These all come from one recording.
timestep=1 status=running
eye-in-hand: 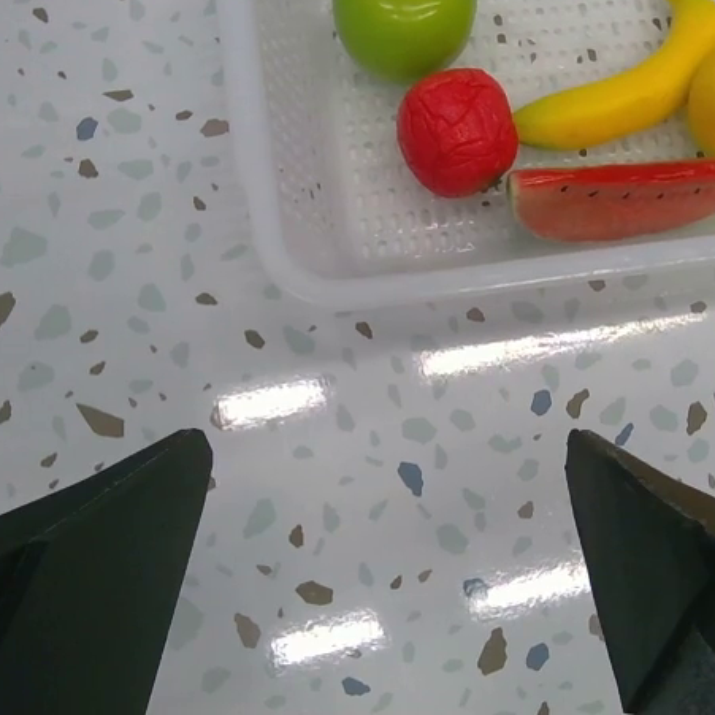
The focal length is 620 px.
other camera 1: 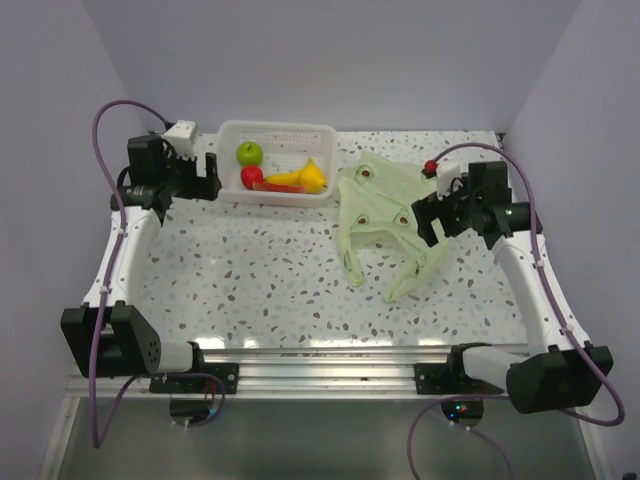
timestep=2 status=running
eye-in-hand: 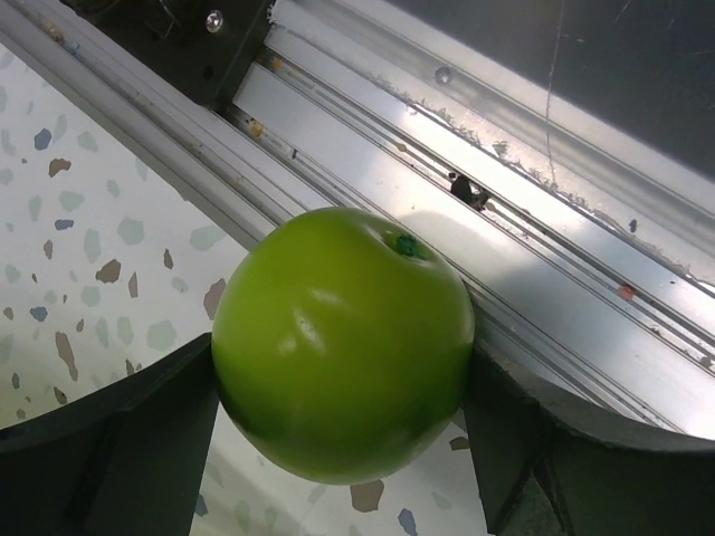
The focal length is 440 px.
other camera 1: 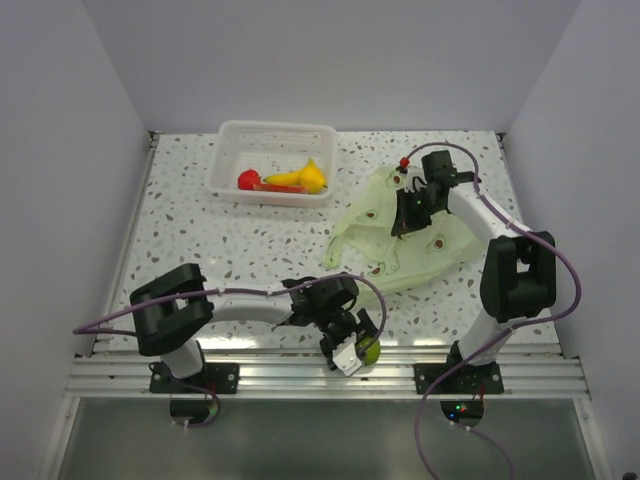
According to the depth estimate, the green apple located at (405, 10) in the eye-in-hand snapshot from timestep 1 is 322 mm from the camera.
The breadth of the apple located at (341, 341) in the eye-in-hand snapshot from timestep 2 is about 74 mm.
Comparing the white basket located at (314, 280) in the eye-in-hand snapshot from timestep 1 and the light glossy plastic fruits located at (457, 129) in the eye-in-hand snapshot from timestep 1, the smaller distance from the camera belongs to the white basket.
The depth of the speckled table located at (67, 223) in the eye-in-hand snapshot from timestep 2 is 249 mm.
